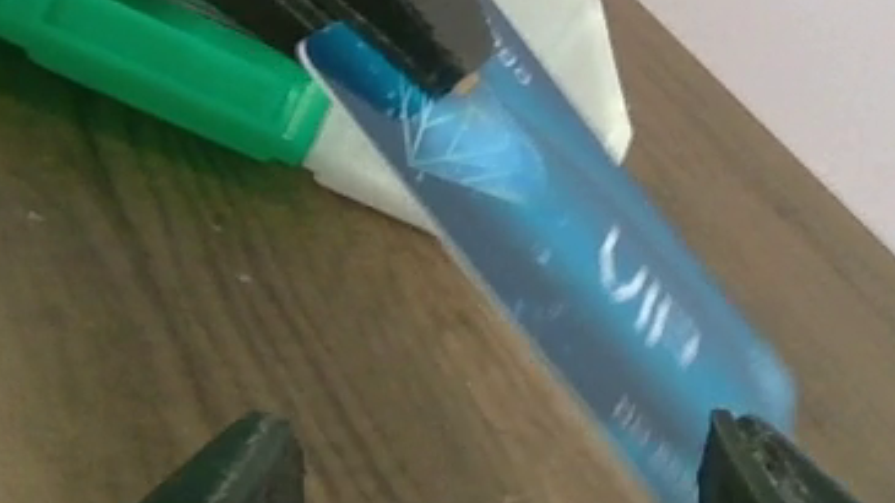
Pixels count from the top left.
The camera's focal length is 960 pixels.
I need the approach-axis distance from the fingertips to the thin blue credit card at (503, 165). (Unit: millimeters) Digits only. 30
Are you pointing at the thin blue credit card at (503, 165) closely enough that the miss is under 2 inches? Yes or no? Yes
